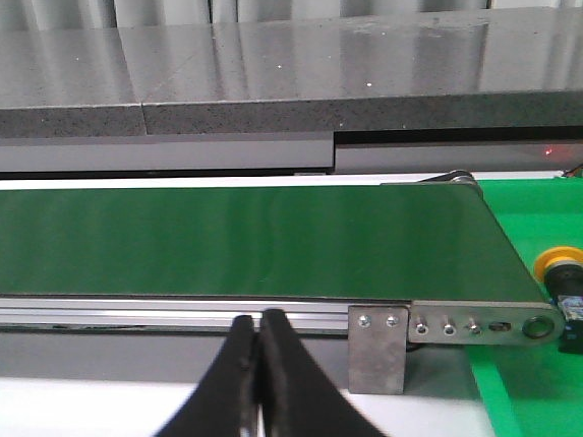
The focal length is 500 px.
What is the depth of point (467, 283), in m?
0.29
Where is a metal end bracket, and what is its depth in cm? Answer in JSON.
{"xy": [379, 349], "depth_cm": 29.5}
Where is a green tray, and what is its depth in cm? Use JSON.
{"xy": [532, 389], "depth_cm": 30.4}
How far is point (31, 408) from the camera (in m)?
0.32
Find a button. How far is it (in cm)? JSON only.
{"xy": [565, 288], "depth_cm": 34.0}
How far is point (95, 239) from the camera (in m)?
0.36
